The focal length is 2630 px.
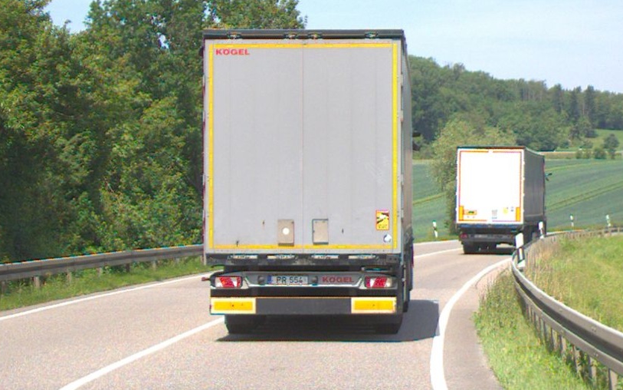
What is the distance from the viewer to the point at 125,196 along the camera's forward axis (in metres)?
75.5

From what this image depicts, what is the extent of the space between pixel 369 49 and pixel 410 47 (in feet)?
1.86

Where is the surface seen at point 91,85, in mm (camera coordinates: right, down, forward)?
(-5177, -2553, 61983)

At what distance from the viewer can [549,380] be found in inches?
882

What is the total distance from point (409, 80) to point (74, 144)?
32828 millimetres

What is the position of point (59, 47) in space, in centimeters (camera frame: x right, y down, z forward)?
(-598, -347, 6245)

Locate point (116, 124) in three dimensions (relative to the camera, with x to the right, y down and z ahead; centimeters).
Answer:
(-558, -198, 7502)

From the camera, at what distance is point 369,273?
32.6m

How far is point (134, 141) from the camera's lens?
75596 millimetres

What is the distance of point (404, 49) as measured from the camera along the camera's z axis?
32585 millimetres

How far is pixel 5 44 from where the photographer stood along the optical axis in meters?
56.6

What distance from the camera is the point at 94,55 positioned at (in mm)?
61735

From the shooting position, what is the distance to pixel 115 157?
74235mm

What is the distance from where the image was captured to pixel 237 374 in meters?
25.6
